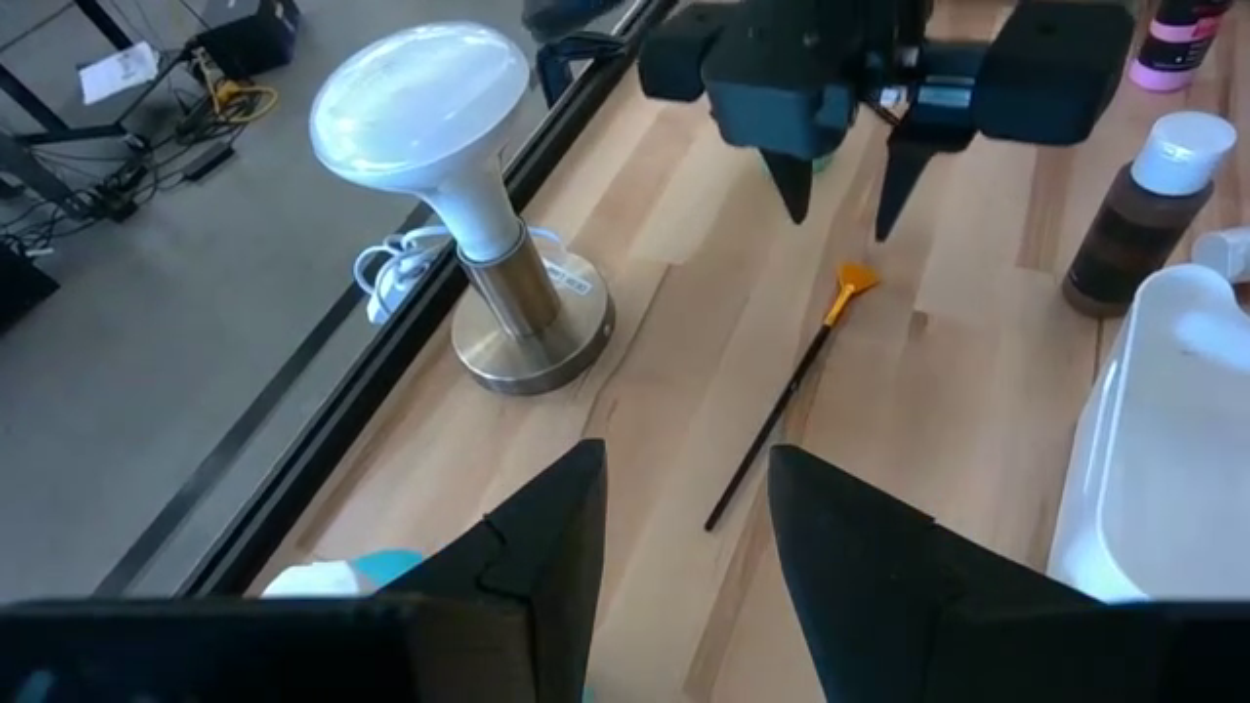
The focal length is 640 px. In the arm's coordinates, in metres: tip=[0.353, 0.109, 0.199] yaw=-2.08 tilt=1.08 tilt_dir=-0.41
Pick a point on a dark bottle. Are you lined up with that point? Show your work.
Dark bottle: at (1161, 186)
Going straight down, the gripper lands: below the image
Gap right in the image ≈ 0.193 m
Gap up in the image ≈ 0.163 m
Image right, in the arm's axes = (cos(yaw), sin(yaw)) = (cos(-2.08), sin(-2.08)) = (-0.487, -0.873)
Image up, in the arm's axes = (-sin(yaw), cos(yaw)) = (0.873, -0.487)
Move = gap right * image right + gap up * image up = 0.193 * (-0.487, -0.873) + 0.163 * (0.873, -0.487) = (0.048, -0.248) m
New position = tip + move = (0.353, 0.109) + (0.048, -0.248) = (0.401, -0.139) m
Distance to move = sqrt(0.048^2 + (-0.248)^2) = 0.253 m
Lined up (within 0.02 m)? 0.253 >= 0.02, so no
